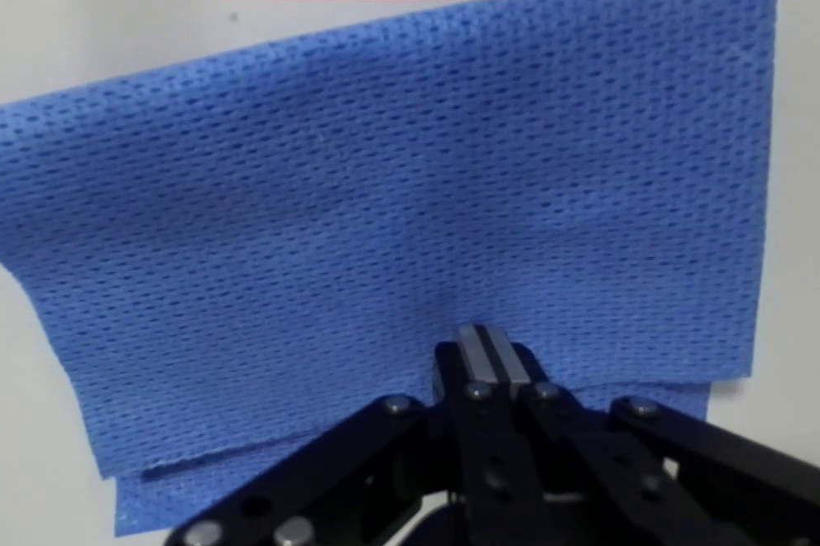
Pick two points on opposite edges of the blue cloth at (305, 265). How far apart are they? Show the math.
Actual size ≈ 18.9 cm
Edge pixels: (41, 320), (766, 170)
Apparent size = √((766 − 41)² + (320 − 170)²) = 740 px
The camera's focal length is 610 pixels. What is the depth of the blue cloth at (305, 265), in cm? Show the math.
Distance = focal length × actual size / apparent size = 610 × 18.9 / 740 = 15.6 cm
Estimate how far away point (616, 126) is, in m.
0.143
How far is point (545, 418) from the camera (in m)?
0.123
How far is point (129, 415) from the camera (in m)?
0.177
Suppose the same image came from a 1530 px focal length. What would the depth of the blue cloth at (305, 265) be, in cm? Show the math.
Distance = focal length × actual size / apparent size = 1530 × 18.9 / 740 = 39.1 cm
